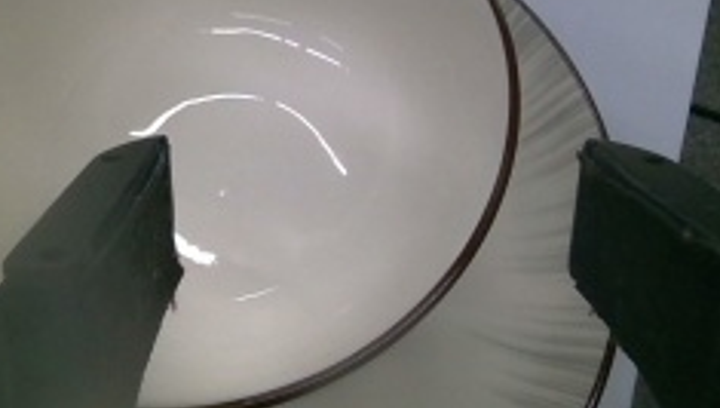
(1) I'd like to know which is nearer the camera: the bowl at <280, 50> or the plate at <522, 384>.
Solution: the plate
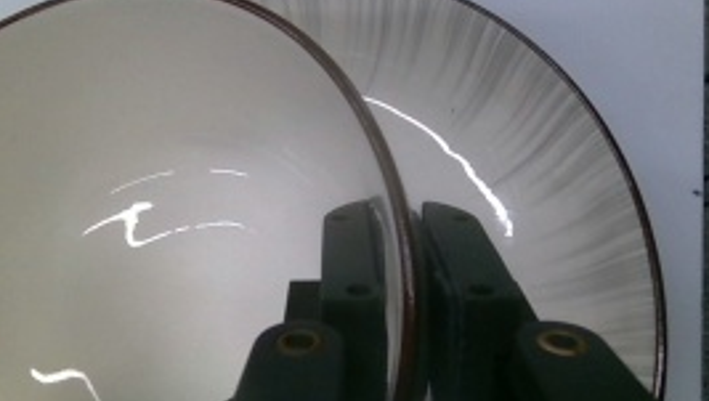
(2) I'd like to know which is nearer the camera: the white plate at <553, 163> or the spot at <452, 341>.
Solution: the spot at <452, 341>
